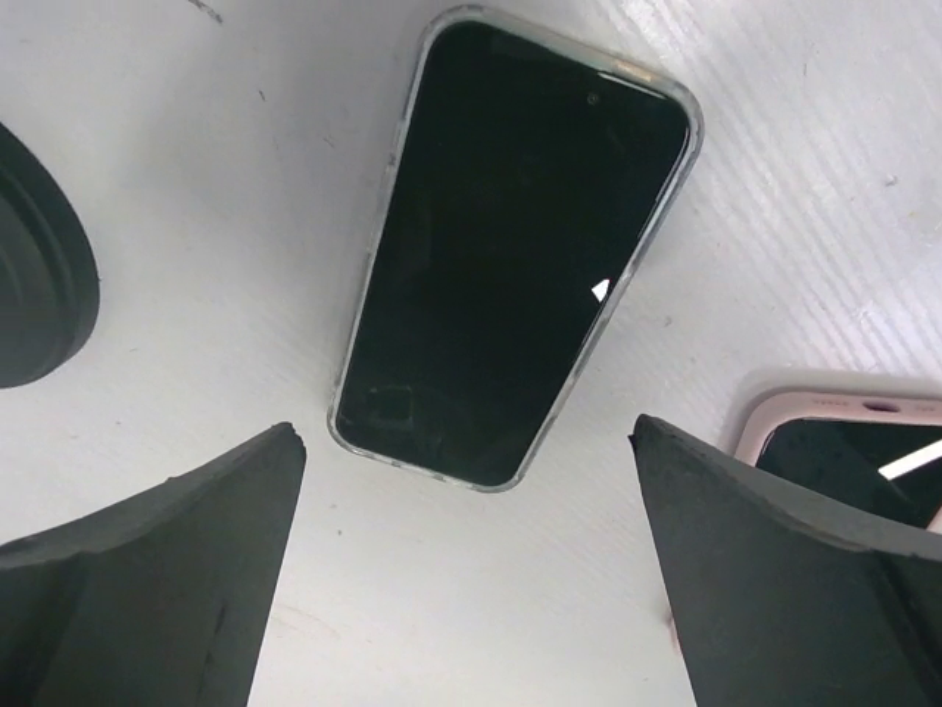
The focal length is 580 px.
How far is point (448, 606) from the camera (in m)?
0.277
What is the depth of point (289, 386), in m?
0.211
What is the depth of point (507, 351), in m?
0.183
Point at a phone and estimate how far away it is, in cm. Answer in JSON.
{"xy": [545, 155], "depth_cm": 15.1}
